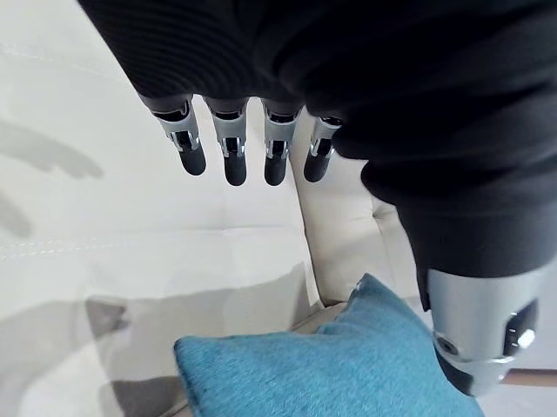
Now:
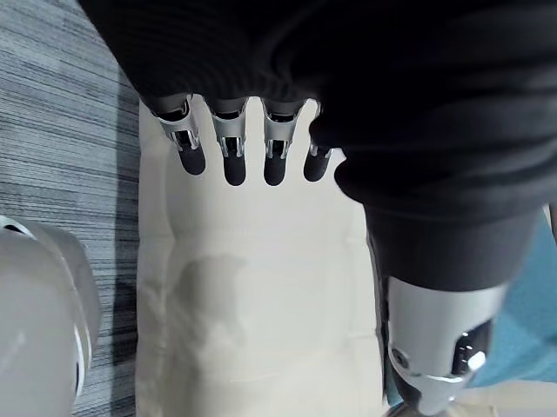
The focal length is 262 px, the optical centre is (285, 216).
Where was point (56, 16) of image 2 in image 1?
out of view
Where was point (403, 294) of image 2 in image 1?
on the gripper
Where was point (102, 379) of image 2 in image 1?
out of view
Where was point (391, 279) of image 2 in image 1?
on the gripper
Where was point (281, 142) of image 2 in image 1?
on the gripper
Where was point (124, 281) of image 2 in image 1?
out of view
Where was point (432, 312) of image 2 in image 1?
on the gripper
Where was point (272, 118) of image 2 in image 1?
on the gripper
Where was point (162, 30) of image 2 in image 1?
on the gripper
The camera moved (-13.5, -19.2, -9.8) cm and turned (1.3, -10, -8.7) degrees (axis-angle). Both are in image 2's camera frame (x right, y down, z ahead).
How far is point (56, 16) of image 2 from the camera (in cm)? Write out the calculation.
Match in image 1: out of view, so can't triangulate
Estimated depth ~ 51.8 cm
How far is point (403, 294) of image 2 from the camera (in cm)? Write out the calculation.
Match in image 1: it moves with the camera, so can't triangulate
Estimated depth ~ 7.9 cm
